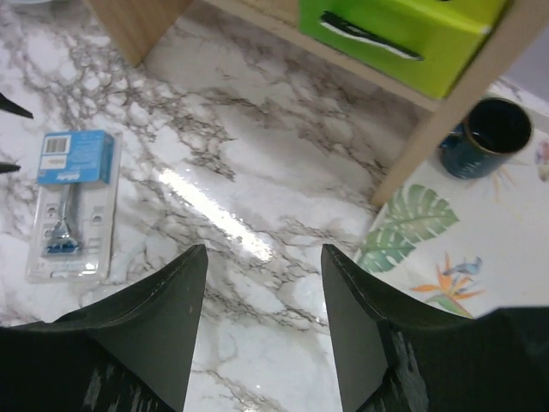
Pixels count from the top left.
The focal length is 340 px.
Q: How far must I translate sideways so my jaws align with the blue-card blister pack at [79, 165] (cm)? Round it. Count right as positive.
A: -24
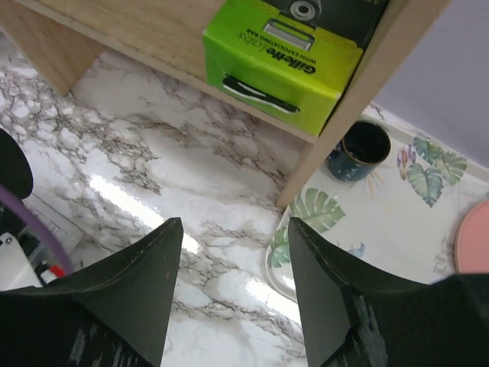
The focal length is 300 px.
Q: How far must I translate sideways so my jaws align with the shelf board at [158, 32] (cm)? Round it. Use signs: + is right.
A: -7
